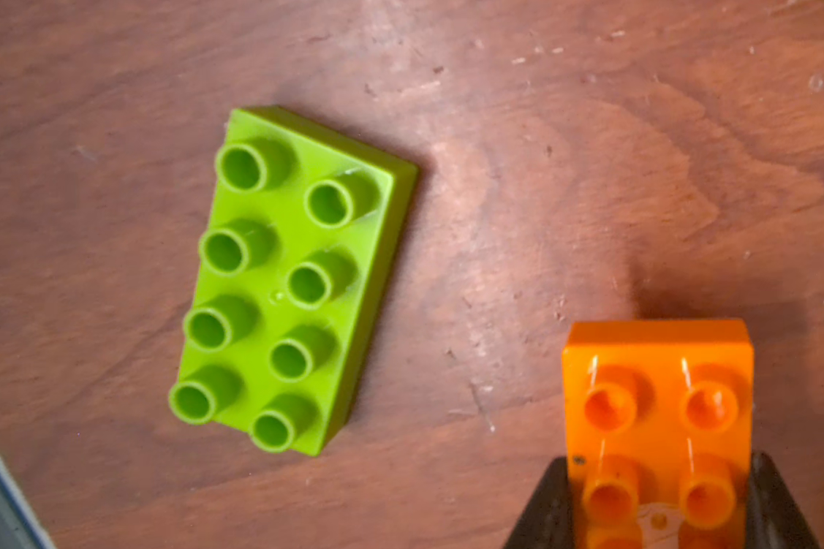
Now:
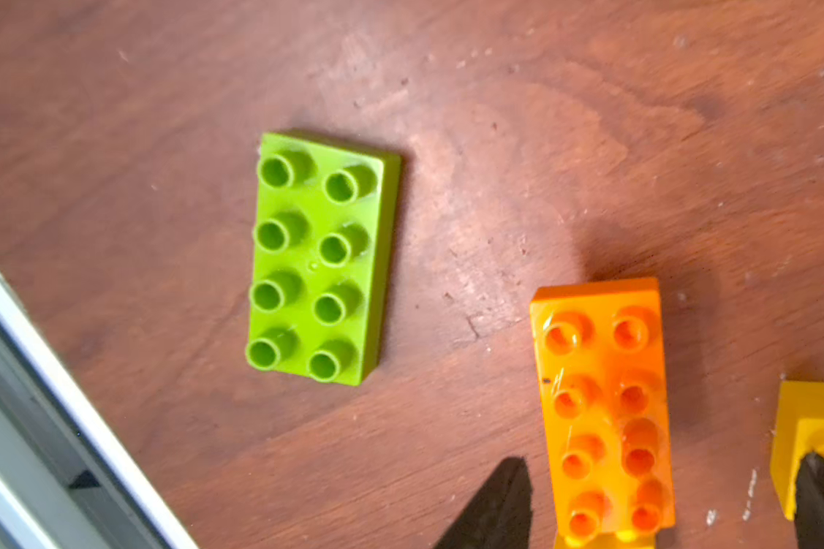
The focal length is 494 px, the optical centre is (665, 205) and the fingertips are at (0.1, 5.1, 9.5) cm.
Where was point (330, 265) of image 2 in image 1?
[299, 304]
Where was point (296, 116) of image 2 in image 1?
[285, 90]
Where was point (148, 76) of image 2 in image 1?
[90, 0]
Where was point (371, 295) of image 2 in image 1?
[349, 344]
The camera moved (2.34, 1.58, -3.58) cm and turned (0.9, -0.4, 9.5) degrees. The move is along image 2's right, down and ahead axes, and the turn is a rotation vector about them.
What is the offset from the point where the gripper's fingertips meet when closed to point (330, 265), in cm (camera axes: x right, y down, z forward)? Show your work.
In image 1: (299, 304)
Lens distortion: small
Without the rotation = (299, 304) rotated by (-0.9, 0.4, -9.5) degrees = (325, 370)
Disparity in y = 370 - 265 = 105 px
Pixels from centre = 370 - 205 = 165 px
Depth = (focal length × move down - pixels from centre × move ahead) / disparity = (494 × 1.58 - 165 × (-3.58)) / 105 = (780.52 - (-590.7)) / 105 = 1371.22 / 105 = 13.1 cm
Right of the camera = (x - centre x) × depth / focal length = (330 - 665) × 13.1 / 494 = -8.9 cm
Down from the camera = (y - centre y) × depth / focal length = (265 - 205) × 13.1 / 494 = 1.6 cm
From the fingertips = (right, down, depth) - fingertips = (-8.9, 1.6, 13.1) - (0.1, 5.1, 9.5) = (-9.0, -3.5, 3.6) cm
Between the fingers? no
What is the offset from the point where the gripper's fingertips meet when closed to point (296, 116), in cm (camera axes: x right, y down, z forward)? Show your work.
In image 1: (285, 90)
Lens distortion: small
Without the rotation = (285, 90) rotated by (-0.9, 0.4, -9.5) degrees = (278, 162)
Disparity in y = 162 - 116 = 46 px
Pixels from centre = 162 - 205 = -43 px
Depth = (focal length × move down - pixels from centre × move ahead) / disparity = (494 × 1.58 - (-43) × (-3.58)) / 46 = (780.52 - 153.94) / 46 = 626.58 / 46 = 13.6 cm
Right of the camera ≈ -10.2 cm
Down from the camera ≈ -2.3 cm
From the fingertips = (right, down, depth) - fingertips = (-10.2, -2.3, 13.6) - (0.1, 5.1, 9.5) = (-10.3, -7.4, 4.1) cm
Between the fingers? no
